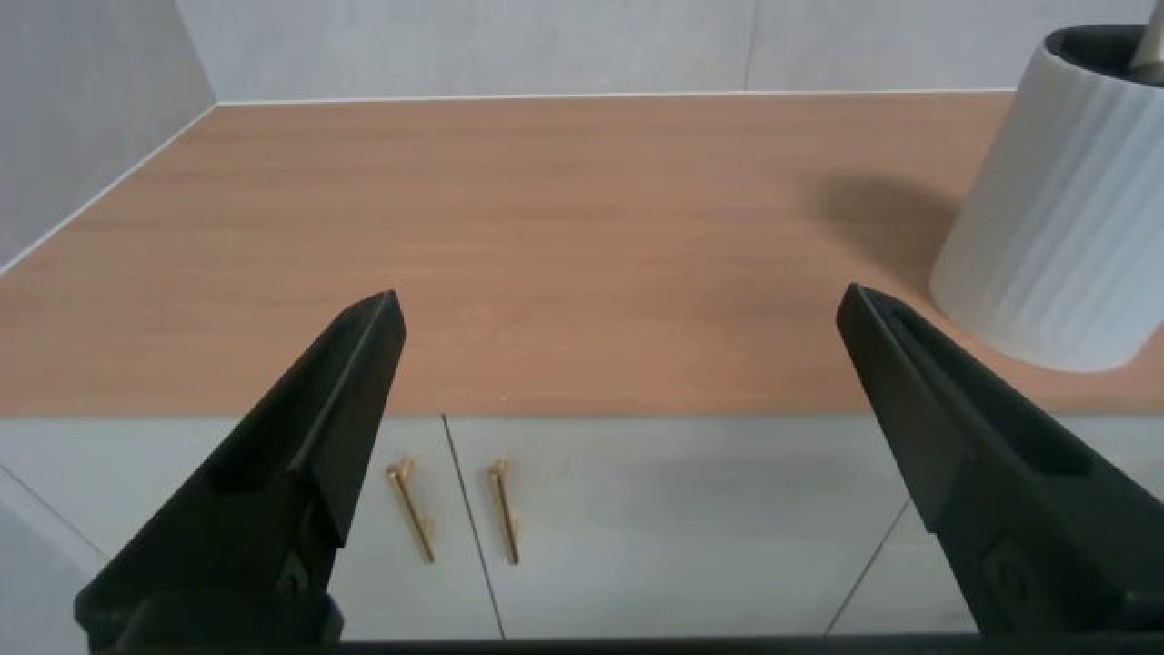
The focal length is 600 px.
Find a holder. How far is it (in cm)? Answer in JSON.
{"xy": [1073, 201], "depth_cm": 37.3}
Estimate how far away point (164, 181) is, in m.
0.686
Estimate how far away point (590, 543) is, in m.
0.592
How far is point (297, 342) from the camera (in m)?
0.462
